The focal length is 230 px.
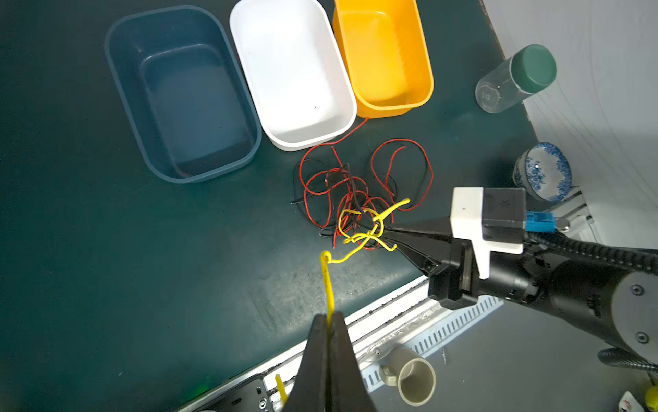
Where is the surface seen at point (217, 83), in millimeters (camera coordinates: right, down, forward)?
(-190, -190, 411)

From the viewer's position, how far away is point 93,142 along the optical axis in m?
0.37

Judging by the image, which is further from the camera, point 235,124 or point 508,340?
point 508,340

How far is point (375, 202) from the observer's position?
0.45 m

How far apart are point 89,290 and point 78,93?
0.29m

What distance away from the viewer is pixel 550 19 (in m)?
0.51

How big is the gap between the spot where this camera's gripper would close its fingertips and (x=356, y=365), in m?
0.03

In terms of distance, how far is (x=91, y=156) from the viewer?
1.192ft

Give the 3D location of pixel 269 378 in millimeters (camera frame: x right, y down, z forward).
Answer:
(-89, 274, 376)

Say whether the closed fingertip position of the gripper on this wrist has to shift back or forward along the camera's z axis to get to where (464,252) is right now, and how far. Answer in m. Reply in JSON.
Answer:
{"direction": "forward", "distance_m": 0.141}

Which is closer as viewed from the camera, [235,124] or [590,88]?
[235,124]

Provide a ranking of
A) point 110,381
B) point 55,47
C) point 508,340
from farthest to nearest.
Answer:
point 508,340 > point 55,47 > point 110,381

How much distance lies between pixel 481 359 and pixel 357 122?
1.651 feet

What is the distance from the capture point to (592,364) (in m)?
0.51

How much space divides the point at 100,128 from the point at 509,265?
583 mm

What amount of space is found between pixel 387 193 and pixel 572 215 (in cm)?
47.1

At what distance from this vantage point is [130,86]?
346 millimetres

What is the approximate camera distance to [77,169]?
0.36 m

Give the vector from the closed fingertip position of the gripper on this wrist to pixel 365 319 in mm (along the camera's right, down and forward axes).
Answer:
(76, 156, 329)

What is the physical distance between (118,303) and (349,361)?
437mm

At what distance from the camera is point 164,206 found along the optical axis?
37.6cm

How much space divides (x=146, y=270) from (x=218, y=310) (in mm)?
124

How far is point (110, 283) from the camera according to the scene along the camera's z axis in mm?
350

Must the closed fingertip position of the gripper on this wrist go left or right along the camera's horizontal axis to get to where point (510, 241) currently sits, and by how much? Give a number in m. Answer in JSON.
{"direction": "right", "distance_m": 0.138}

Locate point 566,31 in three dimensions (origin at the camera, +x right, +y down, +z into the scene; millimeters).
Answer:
(516, -330, 491)

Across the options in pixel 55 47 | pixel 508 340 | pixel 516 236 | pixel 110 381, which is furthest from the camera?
pixel 508 340

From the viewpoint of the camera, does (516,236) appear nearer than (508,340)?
Yes
